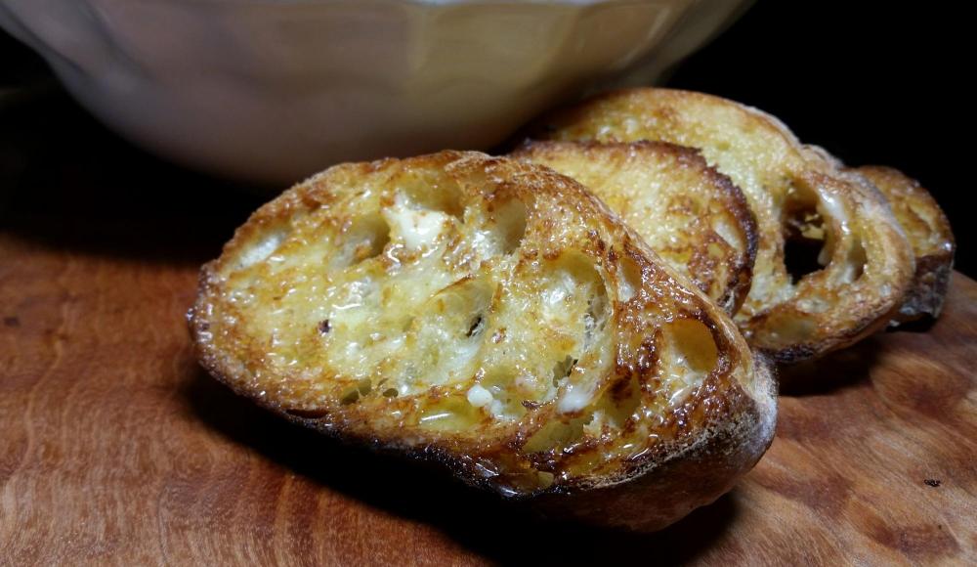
**Question:** Confirm or deny: the slice of toasted bread at pixel (487,337) is wider than 9 cm. True or false?
**Answer:** false

**Question:** how long is the thing, the slice of toasted bread at pixel (487,337)
Give it in centimeters. Number only.
**Answer:** 10.0

**Question:** Looking at this photo, what's the depth of the slice of toasted bread at pixel (487,337) in centimeters? Number only.
**Answer:** 25.6

